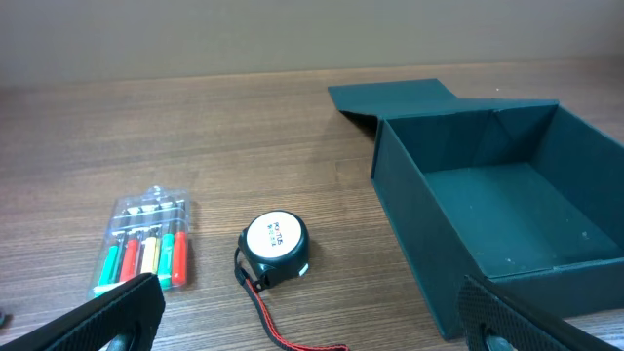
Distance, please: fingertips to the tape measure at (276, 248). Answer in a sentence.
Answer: The distance from the fingertips to the tape measure at (276, 248) is 15.4 cm.
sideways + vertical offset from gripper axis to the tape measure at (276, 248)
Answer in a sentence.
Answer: Aligning the claw with the tape measure at (276, 248) in the gripper's own frame takes 2.8 cm to the left and 8.5 cm down.
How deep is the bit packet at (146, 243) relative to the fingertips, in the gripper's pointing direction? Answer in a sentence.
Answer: The forward distance from the fingertips along the approach axis to the bit packet at (146, 243) is 15.0 cm.
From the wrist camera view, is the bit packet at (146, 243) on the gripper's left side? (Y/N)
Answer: Y.
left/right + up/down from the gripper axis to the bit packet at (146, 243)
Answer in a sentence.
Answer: In the end effector's frame, pointing the fingers straight at the bit packet at (146, 243) calls for a shift of 14.4 cm to the left and 10.1 cm down.
